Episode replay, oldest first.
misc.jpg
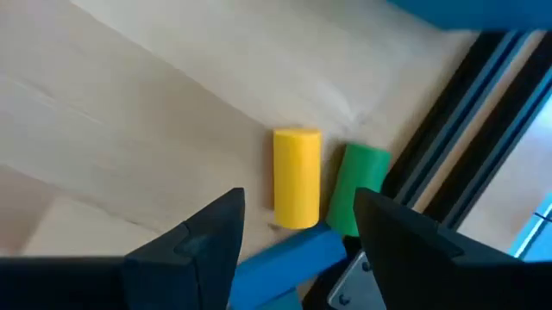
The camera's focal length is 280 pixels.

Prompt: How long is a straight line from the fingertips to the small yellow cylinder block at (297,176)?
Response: 6.5 centimeters.

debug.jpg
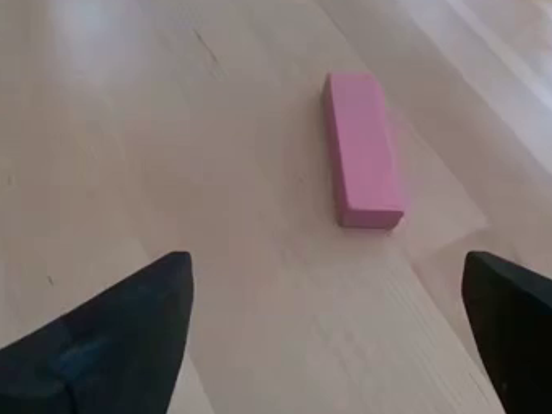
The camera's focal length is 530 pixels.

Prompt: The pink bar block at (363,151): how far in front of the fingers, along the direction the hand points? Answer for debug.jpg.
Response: 12.0 centimeters.

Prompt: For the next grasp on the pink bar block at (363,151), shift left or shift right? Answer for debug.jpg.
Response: Right.

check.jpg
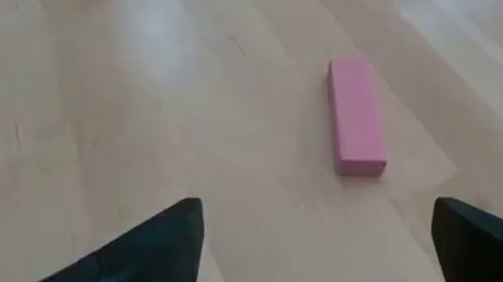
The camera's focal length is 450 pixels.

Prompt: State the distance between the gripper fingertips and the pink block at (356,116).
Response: 14.5 centimeters.

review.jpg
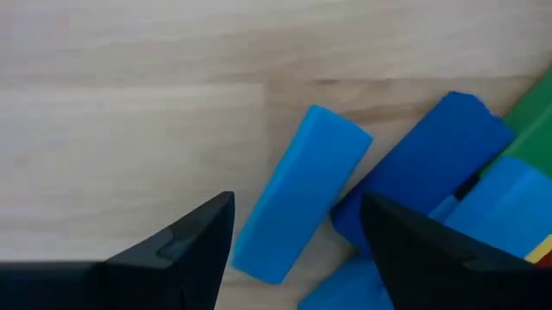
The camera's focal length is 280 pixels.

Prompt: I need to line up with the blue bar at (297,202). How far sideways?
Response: Left by 0.3 centimeters.

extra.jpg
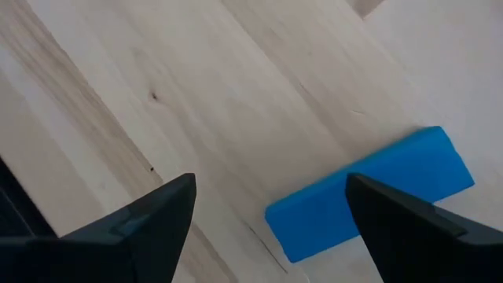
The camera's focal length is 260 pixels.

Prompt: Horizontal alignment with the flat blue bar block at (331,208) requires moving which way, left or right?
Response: Right.

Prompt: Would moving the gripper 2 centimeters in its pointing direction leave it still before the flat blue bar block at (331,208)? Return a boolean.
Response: False

